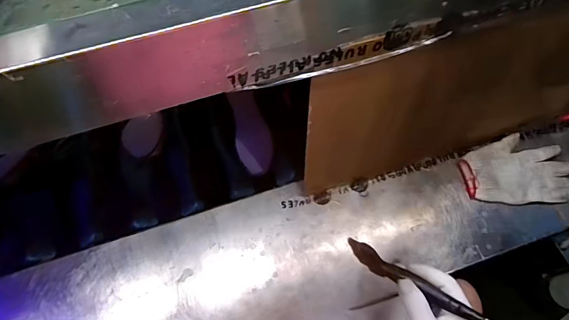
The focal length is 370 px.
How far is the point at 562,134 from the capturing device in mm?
697

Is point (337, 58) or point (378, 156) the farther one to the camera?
point (378, 156)

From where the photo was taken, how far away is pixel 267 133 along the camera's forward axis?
0.745 m

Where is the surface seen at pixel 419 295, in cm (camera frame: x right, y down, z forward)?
(13.7, 13.8, 37.4)

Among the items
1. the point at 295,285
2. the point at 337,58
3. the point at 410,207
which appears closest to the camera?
the point at 337,58

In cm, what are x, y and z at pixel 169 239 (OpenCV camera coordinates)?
(-19.7, 13.7, 63.1)

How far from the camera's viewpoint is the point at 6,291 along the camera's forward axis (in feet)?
1.965

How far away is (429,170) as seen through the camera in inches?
27.25

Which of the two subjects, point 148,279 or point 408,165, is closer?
point 148,279

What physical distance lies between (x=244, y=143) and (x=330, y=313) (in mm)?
356

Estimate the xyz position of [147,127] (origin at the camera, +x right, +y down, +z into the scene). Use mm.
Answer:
(-252, -59, 675)

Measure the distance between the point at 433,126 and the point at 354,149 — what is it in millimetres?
147

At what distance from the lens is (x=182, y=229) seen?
63.8 centimetres

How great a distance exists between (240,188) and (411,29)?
0.457 m

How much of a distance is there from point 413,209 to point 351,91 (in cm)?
24.0

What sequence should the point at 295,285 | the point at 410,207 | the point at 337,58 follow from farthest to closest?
the point at 410,207, the point at 295,285, the point at 337,58

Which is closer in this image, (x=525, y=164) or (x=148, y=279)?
(x=148, y=279)

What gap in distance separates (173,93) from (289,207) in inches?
11.62

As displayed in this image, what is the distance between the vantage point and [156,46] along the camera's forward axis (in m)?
0.634

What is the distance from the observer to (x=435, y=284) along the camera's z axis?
1.245 feet

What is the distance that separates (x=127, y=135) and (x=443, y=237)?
592 mm

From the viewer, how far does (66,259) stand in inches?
24.16

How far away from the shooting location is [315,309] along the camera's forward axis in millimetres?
589
